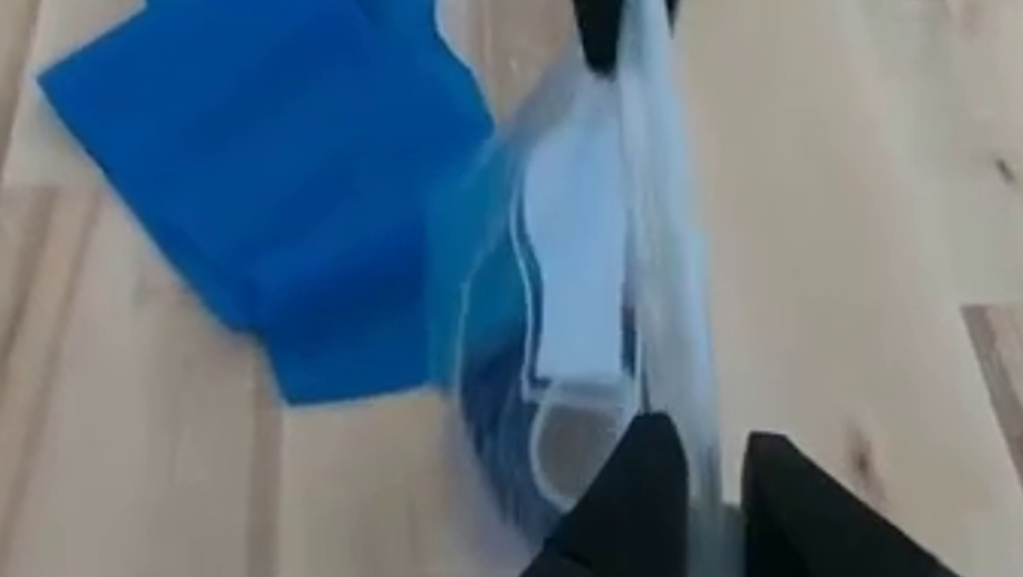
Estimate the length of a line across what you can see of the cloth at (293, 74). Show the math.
True span ≈ 13.5 cm
Edge pixels: (47, 74), (469, 74)
Apparent span = 469 - 47 = 422 px
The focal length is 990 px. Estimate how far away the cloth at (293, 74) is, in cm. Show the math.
Distance from the camera = focal length · true span / apparent span = 990 · 13.5 / 422 = 31.7 cm
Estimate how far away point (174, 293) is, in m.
0.294
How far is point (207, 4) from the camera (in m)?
0.327
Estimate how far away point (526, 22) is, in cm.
37.3
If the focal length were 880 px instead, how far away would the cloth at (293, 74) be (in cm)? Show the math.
Distance from the camera = focal length · true span / apparent span = 880 · 13.5 / 422 = 28.2 cm
